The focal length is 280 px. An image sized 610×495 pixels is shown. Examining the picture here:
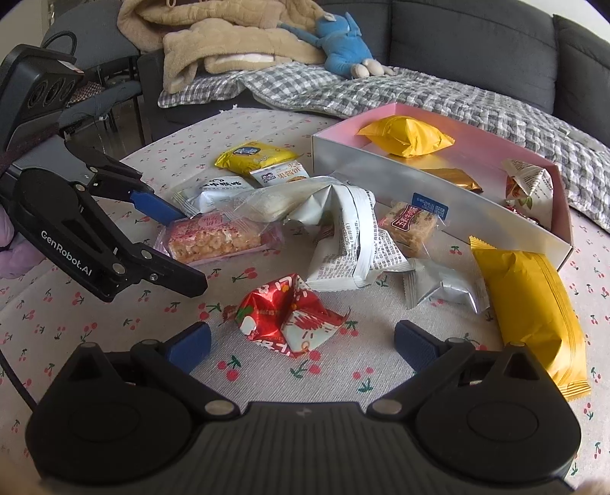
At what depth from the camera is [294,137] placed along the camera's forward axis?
15.41 inches

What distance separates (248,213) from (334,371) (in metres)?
0.115

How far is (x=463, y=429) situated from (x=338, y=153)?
24.3 cm

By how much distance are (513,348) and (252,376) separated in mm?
119

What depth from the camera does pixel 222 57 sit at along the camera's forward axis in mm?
609

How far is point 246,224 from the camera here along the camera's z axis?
18.4 cm

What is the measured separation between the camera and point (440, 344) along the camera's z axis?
9.1cm

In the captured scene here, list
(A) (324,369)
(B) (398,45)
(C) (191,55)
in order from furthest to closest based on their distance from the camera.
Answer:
(B) (398,45) → (C) (191,55) → (A) (324,369)

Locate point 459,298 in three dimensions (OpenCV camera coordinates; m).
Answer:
(0.095, 0.024, 0.153)

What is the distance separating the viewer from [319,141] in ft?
0.833

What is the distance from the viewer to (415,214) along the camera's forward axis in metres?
0.200

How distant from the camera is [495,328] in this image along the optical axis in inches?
5.75

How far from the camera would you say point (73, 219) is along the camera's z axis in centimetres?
10.5

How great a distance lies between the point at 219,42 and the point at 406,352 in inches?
32.44

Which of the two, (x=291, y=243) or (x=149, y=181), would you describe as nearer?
(x=291, y=243)

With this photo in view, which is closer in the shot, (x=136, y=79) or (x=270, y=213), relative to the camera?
(x=270, y=213)

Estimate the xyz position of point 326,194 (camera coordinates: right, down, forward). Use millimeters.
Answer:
(14, -38, 164)

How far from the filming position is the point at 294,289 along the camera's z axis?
0.443 ft

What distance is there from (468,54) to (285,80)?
56.7cm

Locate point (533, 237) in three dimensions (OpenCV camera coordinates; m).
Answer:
(0.172, -0.016, 0.160)

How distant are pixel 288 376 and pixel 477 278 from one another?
0.449 feet

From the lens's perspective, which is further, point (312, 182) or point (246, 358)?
point (312, 182)

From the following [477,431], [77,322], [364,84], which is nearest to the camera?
[477,431]
